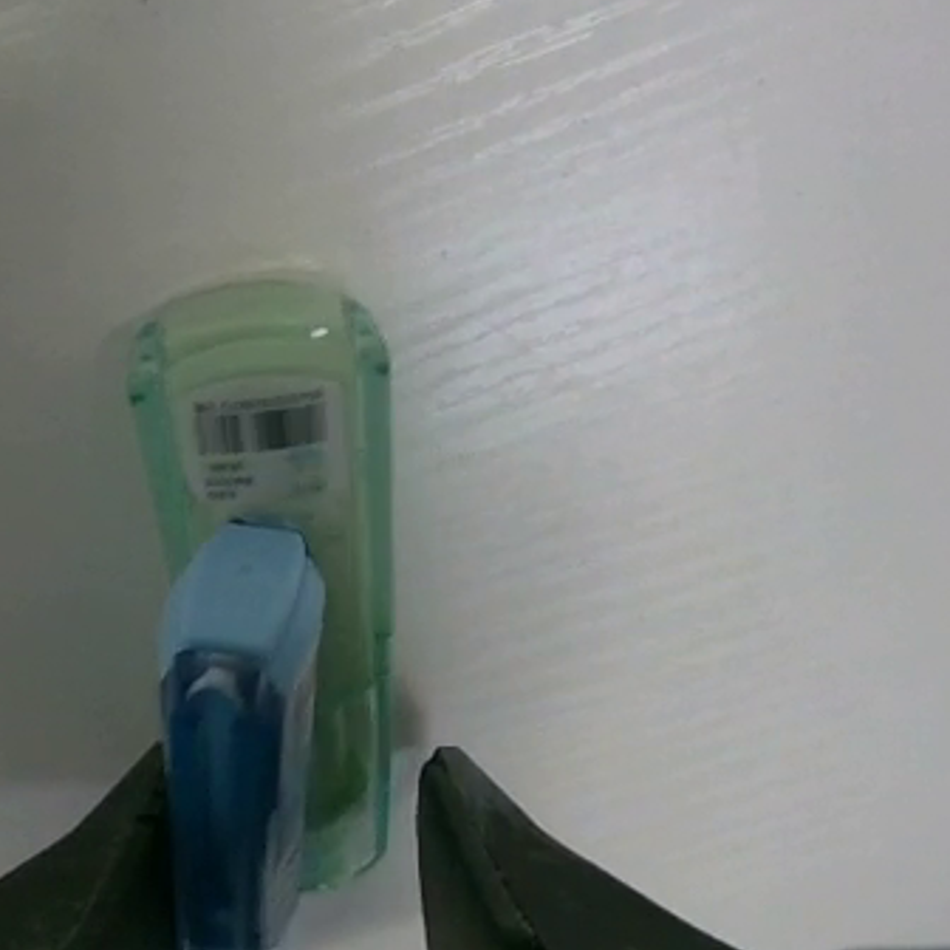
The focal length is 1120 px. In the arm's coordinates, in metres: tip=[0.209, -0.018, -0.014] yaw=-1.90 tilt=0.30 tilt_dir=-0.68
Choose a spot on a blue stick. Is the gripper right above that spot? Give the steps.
Blue stick: at (238, 759)
Going straight down, the gripper lands at: (304, 770)
Gap right in the picture: about -0.009 m
Gap up in the picture: about 0.030 m
Picture right, in the arm's axes = (cos(yaw), sin(yaw)) = (cos(-1.90), sin(-1.90)) = (-0.323, -0.946)
Picture up, in the arm's axes = (-sin(yaw), cos(yaw)) = (0.946, -0.323)
Move = gap right * picture right + gap up * picture up = -0.009 * (-0.323, -0.946) + 0.030 * (0.946, -0.323) = (0.031, -0.001) m
Target = tip + move = (0.209, -0.018) + (0.031, -0.001) = (0.240, -0.019) m
Distance to move = sqrt(0.031^2 + (-0.001)^2) = 0.031 m
Lined up (within 0.02 m)? 0.031 >= 0.02, so no
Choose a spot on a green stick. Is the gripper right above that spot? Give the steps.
Green stick: at (264, 431)
Going straight down, the gripper lands at: (304, 770)
Gap right in the picture: about -0.005 m
Gap up in the picture: about 0.053 m
Picture right, in the arm's axes = (cos(yaw), sin(yaw)) = (cos(-1.90), sin(-1.90)) = (-0.323, -0.946)
Picture up, in the arm's axes = (-sin(yaw), cos(yaw)) = (0.946, -0.323)
Move = gap right * picture right + gap up * picture up = -0.005 * (-0.323, -0.946) + 0.053 * (0.946, -0.323) = (0.052, -0.012) m
Target = tip + move = (0.209, -0.018) + (0.052, -0.012) = (0.261, -0.030) m
Distance to move = sqrt(0.052^2 + (-0.012)^2) = 0.053 m
Lined up (within 0.02 m)? 0.053 >= 0.02, so no
